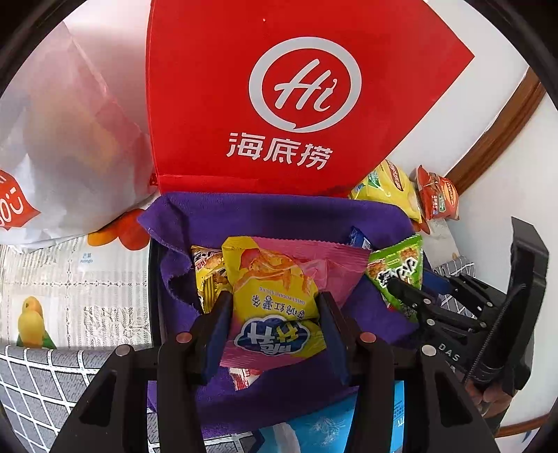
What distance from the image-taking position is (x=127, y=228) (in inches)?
7.46

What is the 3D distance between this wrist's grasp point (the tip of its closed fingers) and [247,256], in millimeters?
31

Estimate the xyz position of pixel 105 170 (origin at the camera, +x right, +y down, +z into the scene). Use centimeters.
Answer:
(-14.5, -6.2, 13.4)

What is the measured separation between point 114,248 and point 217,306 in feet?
0.52

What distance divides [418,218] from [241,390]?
0.39m

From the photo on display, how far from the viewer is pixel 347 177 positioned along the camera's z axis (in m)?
0.22

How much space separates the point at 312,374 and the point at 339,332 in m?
0.13

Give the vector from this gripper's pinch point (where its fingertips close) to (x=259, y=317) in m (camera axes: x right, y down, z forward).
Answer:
(-0.008, 0.003, -0.027)

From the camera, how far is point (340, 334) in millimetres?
78

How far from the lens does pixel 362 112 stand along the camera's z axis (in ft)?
0.47

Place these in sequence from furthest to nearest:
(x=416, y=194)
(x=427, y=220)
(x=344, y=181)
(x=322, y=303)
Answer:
(x=416, y=194) → (x=427, y=220) → (x=344, y=181) → (x=322, y=303)

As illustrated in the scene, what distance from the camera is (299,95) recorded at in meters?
0.13

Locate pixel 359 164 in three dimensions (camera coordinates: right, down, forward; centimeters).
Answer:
(8.7, -8.1, 20.1)

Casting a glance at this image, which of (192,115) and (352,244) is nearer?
(192,115)

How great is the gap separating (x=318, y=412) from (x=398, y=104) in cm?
25.8

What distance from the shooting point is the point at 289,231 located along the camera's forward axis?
0.789 ft

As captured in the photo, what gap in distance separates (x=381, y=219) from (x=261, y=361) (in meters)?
0.25

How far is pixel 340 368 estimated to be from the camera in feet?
0.23

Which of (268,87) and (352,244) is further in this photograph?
(352,244)

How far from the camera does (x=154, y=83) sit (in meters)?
0.09

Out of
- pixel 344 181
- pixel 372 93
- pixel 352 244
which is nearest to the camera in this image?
pixel 372 93

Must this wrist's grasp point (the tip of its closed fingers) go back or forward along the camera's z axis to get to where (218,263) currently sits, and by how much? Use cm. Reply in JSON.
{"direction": "forward", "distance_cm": 2.8}

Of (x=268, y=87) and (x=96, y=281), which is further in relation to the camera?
(x=96, y=281)

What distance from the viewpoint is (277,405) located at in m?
0.14

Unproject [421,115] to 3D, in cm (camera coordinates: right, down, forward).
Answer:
(13.3, -11.6, 13.5)

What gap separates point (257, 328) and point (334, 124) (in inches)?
6.35

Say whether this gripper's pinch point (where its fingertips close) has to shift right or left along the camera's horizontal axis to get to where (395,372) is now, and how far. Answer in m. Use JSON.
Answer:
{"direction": "right", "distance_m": 0.046}
